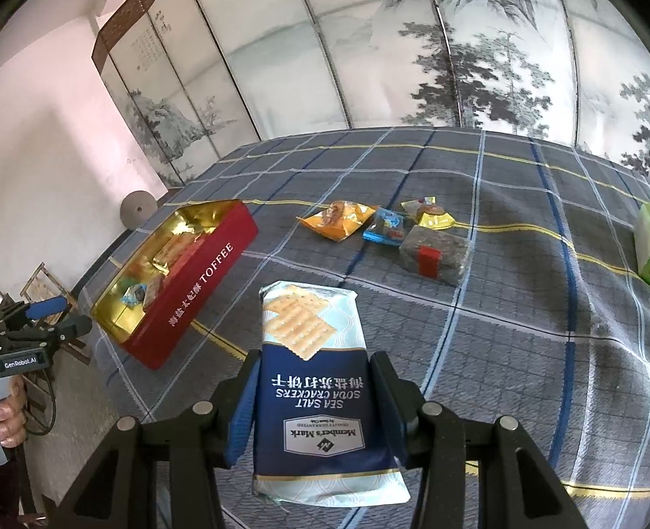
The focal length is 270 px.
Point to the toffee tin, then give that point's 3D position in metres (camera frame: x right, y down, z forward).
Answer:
(199, 283), at (-0.138, 0.019, 0.274)

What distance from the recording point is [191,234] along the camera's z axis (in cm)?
39.5

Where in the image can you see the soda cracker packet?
(313,376)

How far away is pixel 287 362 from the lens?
0.105m

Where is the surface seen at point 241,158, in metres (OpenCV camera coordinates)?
(-0.231, -0.303, 0.696)

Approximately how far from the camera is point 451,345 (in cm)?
17.1

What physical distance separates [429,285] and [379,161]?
28.0 cm

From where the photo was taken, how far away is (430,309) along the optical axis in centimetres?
19.8

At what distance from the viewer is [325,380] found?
3.94 inches

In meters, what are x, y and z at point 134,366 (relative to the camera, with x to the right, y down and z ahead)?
(-0.222, 0.115, 0.239)

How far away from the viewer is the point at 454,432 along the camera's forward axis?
60 mm

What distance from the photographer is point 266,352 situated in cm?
10.7

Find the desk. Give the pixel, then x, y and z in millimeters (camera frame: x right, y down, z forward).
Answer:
[518, 332], at (145, 47, 157)

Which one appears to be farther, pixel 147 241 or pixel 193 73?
pixel 193 73

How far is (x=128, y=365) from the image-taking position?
24.3 cm

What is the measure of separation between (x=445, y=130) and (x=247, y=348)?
538 millimetres

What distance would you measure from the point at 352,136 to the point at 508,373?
0.555 meters

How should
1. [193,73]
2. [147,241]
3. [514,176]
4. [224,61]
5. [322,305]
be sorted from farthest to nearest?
[193,73] → [224,61] → [147,241] → [514,176] → [322,305]

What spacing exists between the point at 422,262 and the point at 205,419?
195 millimetres

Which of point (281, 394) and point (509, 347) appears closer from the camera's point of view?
point (281, 394)
